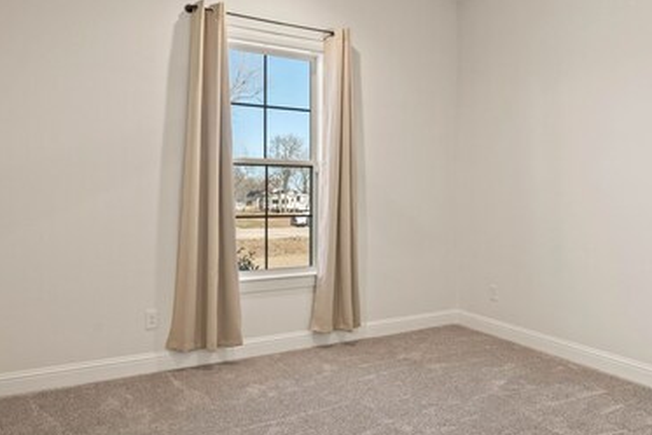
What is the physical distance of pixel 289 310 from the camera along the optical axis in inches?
156

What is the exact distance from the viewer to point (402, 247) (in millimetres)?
4418

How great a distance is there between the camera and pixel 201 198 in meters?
3.52

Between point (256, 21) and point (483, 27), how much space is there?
1895 mm

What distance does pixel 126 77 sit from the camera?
338 centimetres

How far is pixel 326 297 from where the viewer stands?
397 cm

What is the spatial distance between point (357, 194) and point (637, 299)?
2.04 meters

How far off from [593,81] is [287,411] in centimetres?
279

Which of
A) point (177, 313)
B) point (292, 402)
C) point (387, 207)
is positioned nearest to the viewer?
point (292, 402)

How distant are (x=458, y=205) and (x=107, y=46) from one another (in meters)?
2.95

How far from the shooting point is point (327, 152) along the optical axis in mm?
3974

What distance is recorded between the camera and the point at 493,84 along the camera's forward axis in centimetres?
425

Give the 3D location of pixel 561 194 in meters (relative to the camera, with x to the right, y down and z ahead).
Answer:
(1.65, -0.16, 3.67)

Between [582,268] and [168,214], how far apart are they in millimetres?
2748

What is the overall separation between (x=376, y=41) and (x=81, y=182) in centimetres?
241

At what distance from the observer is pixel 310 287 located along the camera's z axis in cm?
405

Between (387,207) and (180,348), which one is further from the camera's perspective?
(387,207)

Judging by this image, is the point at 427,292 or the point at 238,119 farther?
the point at 427,292

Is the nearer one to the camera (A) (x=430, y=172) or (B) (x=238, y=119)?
(B) (x=238, y=119)

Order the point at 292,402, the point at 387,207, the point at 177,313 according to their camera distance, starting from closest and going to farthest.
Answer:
the point at 292,402 → the point at 177,313 → the point at 387,207

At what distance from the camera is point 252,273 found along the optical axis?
3.92m

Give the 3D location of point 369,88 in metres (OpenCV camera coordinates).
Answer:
(0.35, -1.03, 4.22)

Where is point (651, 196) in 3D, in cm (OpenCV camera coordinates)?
(193, -13, 309)
